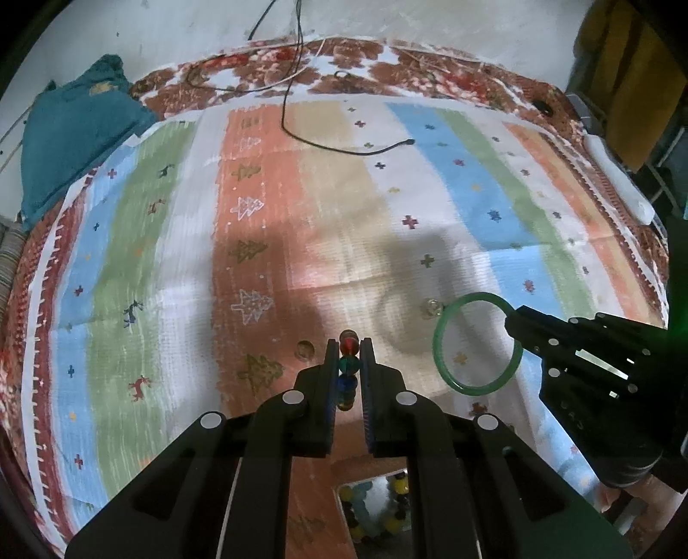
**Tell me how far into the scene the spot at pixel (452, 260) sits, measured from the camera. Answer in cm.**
28.6 centimetres

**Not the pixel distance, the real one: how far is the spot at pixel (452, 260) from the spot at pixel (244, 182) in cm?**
27.9 centimetres

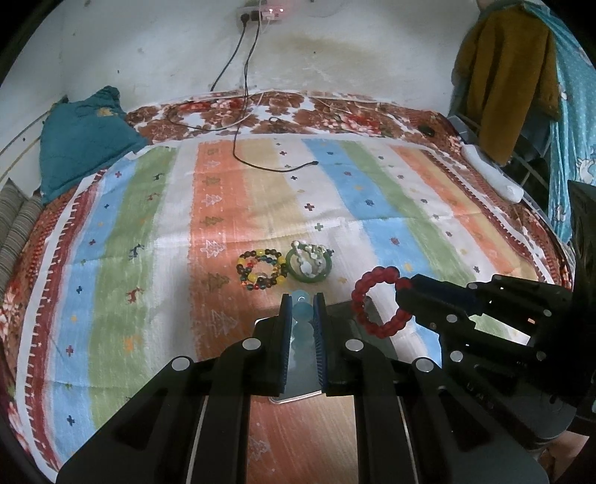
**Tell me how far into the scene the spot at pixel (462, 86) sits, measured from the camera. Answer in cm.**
83.3 centimetres

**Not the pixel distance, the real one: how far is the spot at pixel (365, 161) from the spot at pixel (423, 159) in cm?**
30.8 centimetres

